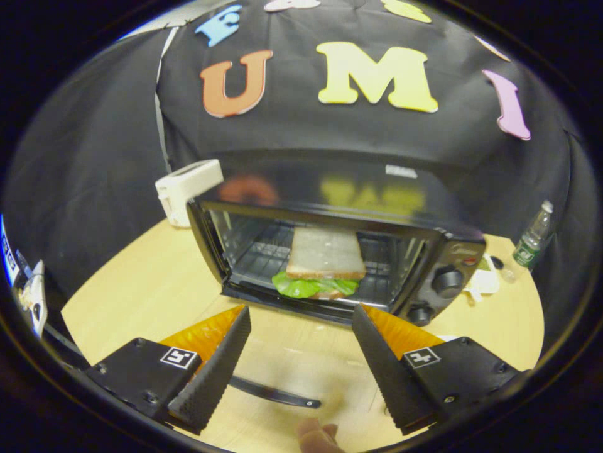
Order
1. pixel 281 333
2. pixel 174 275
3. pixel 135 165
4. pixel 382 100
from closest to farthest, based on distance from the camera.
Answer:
pixel 281 333, pixel 174 275, pixel 382 100, pixel 135 165

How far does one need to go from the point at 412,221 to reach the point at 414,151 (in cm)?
46.5

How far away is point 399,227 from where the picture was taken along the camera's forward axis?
166 millimetres

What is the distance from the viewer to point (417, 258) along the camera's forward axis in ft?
0.61

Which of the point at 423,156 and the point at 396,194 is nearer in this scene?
the point at 396,194

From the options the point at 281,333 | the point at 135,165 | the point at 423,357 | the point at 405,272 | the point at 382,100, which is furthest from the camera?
the point at 135,165

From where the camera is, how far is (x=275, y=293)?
0.29 m

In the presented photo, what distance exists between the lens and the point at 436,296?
18.6 centimetres

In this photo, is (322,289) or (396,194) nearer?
(396,194)

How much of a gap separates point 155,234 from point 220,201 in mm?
506

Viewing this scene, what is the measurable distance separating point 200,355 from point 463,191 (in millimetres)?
735

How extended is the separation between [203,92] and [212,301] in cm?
71.2

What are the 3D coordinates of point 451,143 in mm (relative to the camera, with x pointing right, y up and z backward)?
(445, 284, -427)

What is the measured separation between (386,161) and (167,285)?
677 millimetres

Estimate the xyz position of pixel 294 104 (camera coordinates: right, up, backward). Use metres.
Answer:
(-0.019, 0.412, -0.497)

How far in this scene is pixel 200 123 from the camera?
1.816ft

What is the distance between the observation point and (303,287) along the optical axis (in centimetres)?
27.3

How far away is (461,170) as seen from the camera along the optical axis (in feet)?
1.49

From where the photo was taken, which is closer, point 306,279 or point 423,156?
point 306,279

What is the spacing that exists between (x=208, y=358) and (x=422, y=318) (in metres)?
0.24

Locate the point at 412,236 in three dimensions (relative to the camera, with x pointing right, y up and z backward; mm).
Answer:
(102, -10, -165)

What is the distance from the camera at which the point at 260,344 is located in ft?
0.80

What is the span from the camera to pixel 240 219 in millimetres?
316
